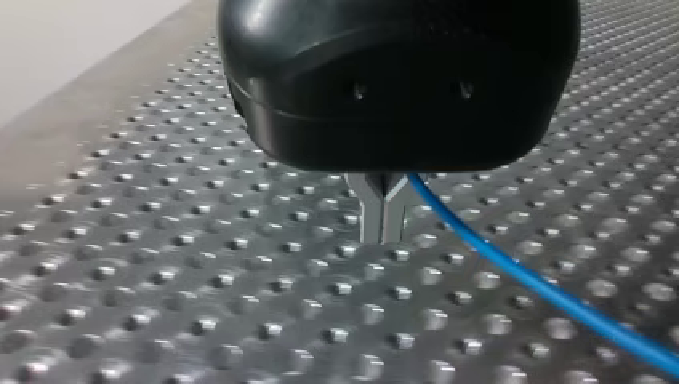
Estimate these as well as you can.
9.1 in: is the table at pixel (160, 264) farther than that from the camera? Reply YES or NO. NO
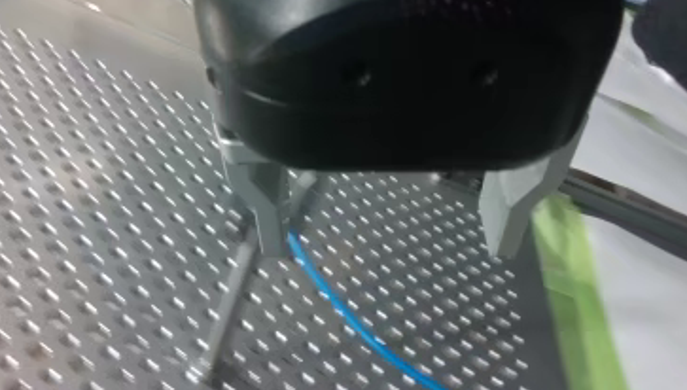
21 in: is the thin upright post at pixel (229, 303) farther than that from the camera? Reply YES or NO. NO
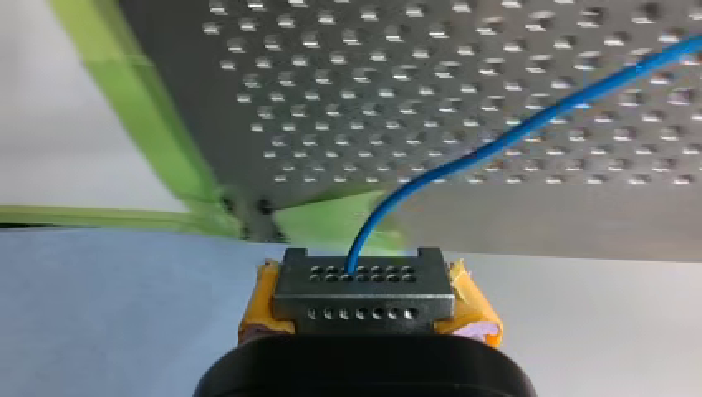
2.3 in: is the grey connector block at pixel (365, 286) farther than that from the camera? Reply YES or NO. YES
